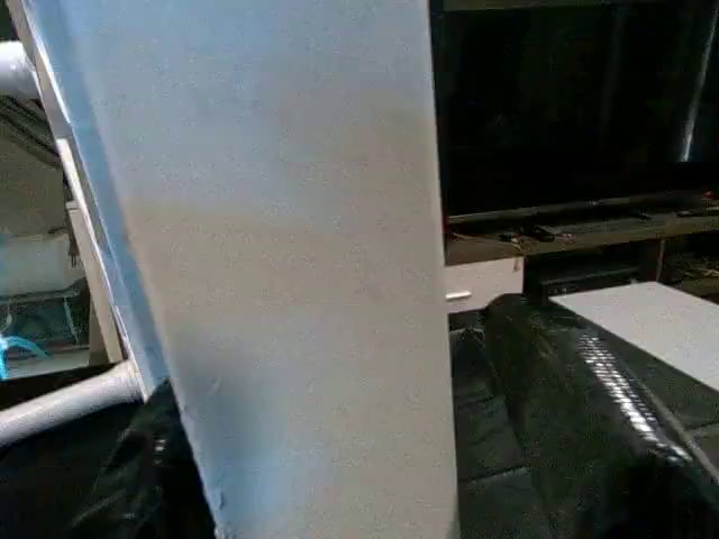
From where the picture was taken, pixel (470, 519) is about 31.1 cm away.
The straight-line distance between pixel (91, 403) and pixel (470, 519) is 41.8 cm.
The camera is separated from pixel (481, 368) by 51.3 cm.
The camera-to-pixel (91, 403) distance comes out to 49.1 cm.
